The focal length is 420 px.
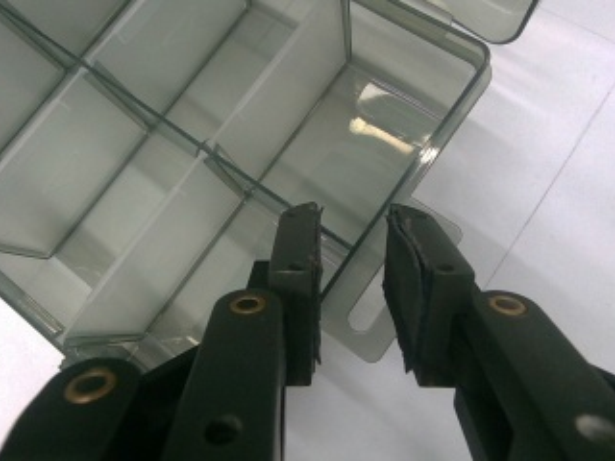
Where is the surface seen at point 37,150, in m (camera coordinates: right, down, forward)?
(-0.081, -0.024, 0.126)

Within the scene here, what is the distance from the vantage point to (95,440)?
48 millimetres

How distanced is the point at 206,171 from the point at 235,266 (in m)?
0.041

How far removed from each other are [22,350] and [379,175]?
0.143 m

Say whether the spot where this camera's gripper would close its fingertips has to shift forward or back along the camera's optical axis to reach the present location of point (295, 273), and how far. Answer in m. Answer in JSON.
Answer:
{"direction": "back", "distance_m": 0.037}

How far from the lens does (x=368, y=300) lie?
0.456 ft

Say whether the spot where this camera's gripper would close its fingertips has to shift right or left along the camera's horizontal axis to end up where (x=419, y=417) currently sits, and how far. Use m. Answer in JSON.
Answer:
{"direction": "right", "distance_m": 0.023}

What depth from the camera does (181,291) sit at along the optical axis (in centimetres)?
14.7

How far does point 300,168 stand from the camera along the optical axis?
0.492 feet

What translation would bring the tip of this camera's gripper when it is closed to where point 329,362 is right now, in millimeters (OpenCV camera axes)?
(-5, 37, 25)

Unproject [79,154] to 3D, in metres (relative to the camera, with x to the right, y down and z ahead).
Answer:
(-0.075, -0.025, 0.140)

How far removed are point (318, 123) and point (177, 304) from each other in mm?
81

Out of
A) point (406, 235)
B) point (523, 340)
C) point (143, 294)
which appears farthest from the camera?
point (143, 294)

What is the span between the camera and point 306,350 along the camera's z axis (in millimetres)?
78

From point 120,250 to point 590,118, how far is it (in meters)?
0.174

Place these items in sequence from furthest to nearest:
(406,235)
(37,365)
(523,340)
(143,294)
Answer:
(37,365) → (143,294) → (406,235) → (523,340)

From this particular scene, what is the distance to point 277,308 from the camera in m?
0.070

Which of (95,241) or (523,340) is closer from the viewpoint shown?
(523,340)

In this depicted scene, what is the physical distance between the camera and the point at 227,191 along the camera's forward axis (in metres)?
0.135

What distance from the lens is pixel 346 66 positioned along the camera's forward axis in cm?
15.6

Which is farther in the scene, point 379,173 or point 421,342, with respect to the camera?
point 379,173

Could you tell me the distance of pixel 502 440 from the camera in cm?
6.1

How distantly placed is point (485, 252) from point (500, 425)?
85mm

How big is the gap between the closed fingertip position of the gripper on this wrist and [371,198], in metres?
0.038

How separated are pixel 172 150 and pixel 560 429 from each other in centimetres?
14.8

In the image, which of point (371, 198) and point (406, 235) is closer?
point (406, 235)

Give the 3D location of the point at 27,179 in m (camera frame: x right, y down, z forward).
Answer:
(-0.085, -0.016, 0.129)
